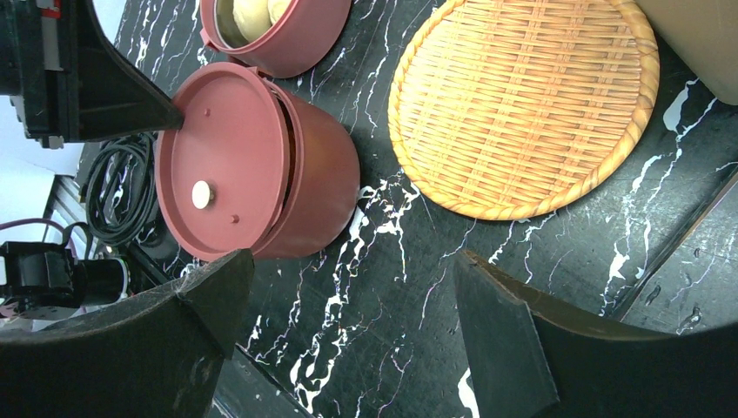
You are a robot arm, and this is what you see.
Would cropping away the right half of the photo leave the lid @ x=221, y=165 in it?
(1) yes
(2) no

(1) yes

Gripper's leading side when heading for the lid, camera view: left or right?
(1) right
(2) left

(2) left

